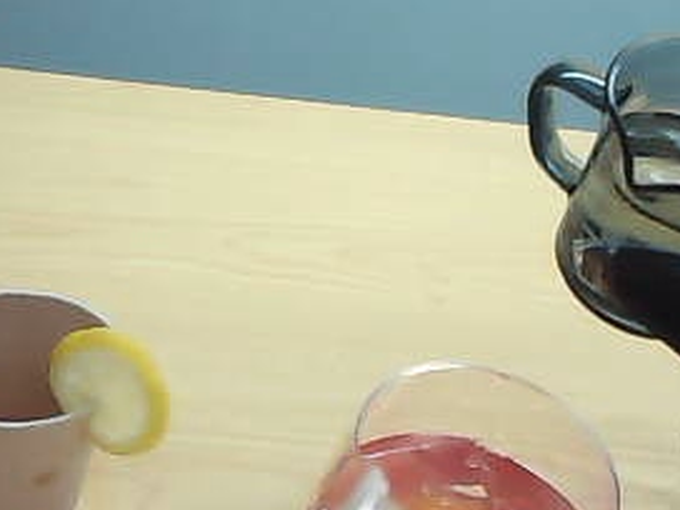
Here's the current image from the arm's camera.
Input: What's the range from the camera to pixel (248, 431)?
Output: About 0.547 m
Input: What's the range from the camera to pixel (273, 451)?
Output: About 0.539 m
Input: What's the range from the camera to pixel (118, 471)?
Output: About 0.513 m
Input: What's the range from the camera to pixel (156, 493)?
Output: About 0.506 m
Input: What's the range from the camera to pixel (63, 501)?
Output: About 0.442 m
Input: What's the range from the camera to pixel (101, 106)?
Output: About 0.767 m
